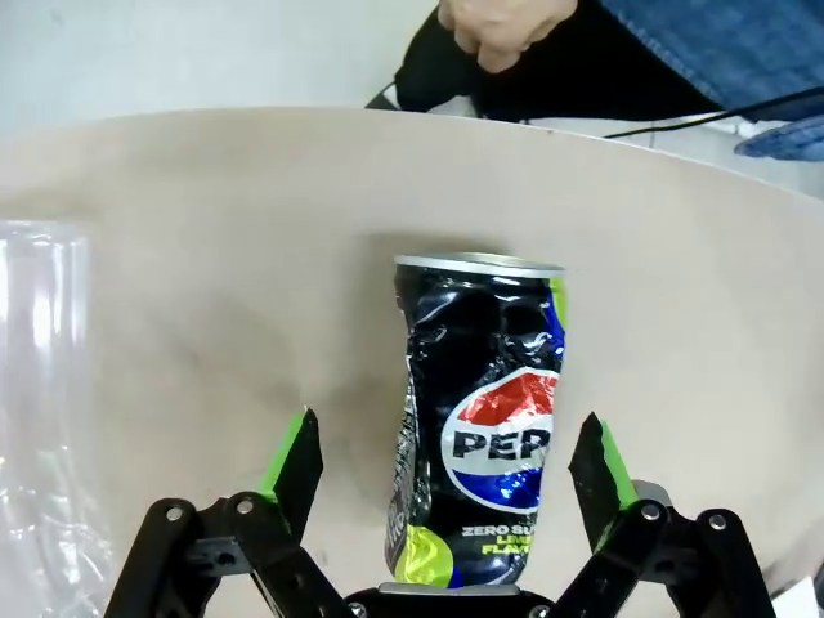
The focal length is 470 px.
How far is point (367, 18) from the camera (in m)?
0.80
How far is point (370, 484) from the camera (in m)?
0.17
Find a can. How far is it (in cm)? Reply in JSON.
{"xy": [482, 312], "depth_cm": 11.8}
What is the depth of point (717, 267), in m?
0.19
